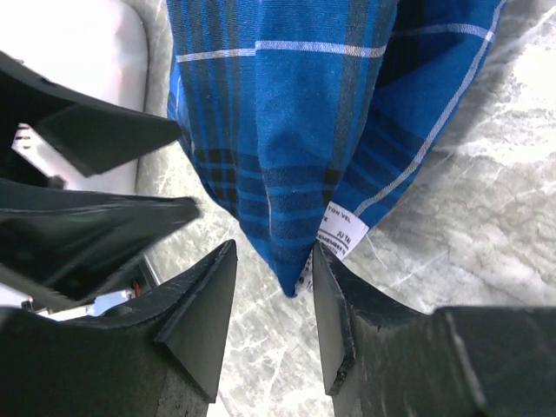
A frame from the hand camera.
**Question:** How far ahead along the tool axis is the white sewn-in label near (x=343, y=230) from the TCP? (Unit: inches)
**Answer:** Around 0.6 inches forward.

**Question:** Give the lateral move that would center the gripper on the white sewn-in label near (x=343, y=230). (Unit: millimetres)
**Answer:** Roughly 33 millimetres right.

